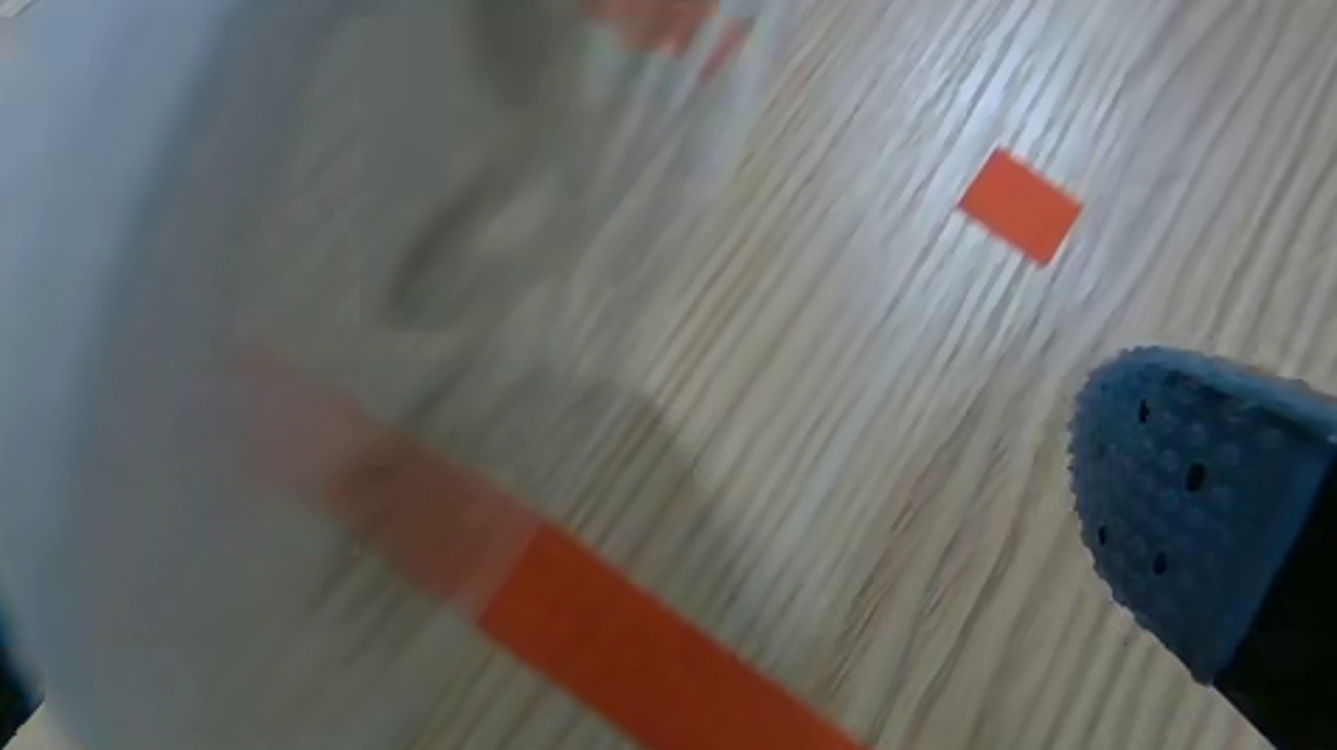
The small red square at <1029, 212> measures 0.019 meters across.
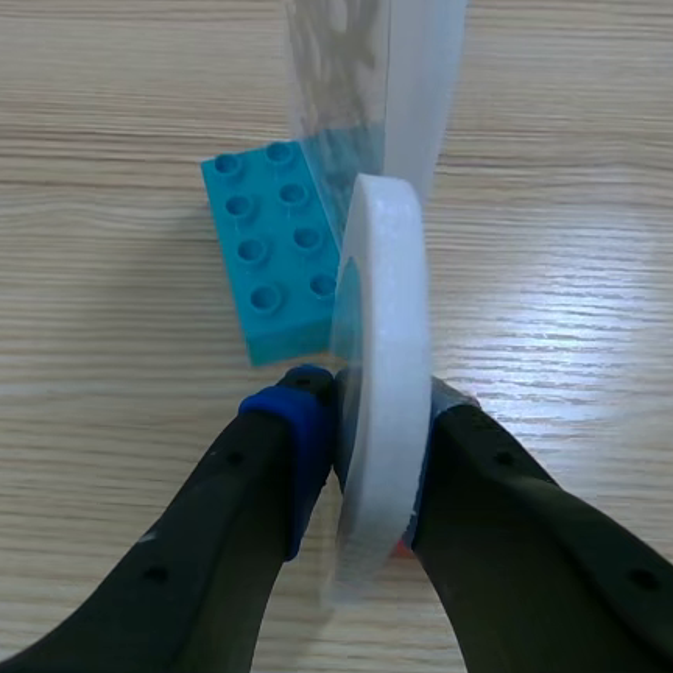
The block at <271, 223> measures 0.031 meters across.
